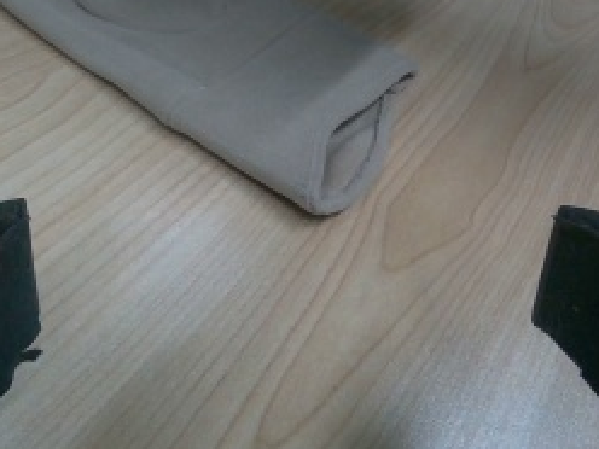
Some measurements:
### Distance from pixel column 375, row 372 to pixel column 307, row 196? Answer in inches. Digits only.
2.0

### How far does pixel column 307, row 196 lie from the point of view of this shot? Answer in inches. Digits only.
6.0

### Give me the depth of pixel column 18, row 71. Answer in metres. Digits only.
0.174

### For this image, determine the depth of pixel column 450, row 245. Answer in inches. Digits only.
6.2

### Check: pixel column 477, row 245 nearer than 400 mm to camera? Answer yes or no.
Yes

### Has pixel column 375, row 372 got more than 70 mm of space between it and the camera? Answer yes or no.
Yes

